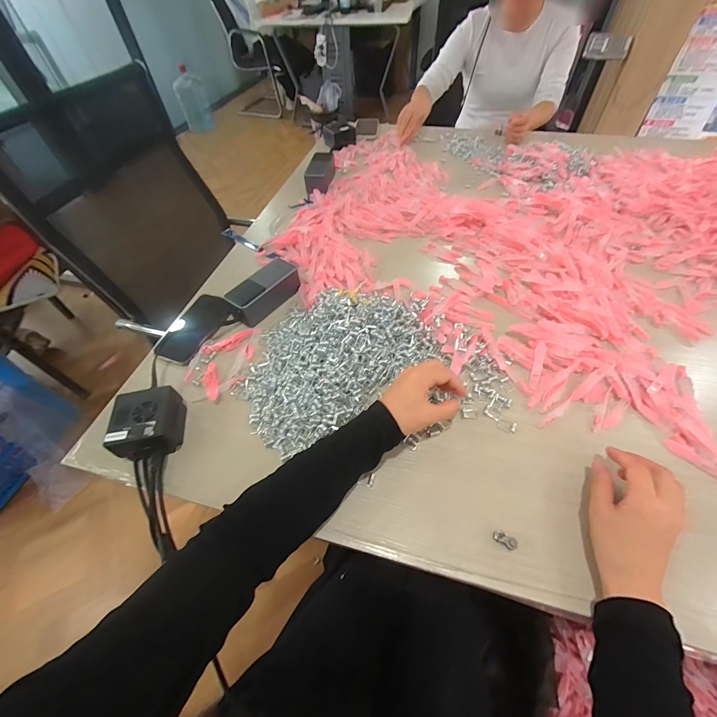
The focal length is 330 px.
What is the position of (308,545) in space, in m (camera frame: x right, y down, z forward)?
(-0.148, 0.549, 0.983)

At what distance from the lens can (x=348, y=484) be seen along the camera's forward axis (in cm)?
38.4

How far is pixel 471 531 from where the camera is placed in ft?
1.21

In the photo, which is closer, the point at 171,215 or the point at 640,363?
the point at 640,363

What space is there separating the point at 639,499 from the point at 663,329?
346 millimetres

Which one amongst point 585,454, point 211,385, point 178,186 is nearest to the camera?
point 585,454

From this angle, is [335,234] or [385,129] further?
[385,129]

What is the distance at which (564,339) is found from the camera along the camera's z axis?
0.49 m

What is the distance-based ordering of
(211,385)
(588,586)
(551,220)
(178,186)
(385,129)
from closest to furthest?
(588,586)
(211,385)
(551,220)
(385,129)
(178,186)

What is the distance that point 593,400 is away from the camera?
44.7 centimetres

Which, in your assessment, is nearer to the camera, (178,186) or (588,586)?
(588,586)

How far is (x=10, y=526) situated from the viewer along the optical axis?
1.03 m

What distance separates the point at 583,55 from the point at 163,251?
2487 mm

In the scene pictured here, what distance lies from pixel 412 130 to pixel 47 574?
1.66 metres

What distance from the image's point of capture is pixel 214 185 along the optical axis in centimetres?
204.2

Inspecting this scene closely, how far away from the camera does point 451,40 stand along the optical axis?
0.98 m

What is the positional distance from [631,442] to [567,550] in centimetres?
16.8

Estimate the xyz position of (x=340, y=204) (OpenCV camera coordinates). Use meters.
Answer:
(-0.041, -0.347, 0.750)

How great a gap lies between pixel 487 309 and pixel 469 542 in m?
0.35

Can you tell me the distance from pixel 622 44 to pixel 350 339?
255.7 centimetres

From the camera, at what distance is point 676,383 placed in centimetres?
45.6

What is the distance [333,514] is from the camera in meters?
0.38

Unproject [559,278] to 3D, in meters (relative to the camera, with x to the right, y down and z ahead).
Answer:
(0.345, -0.137, 0.574)
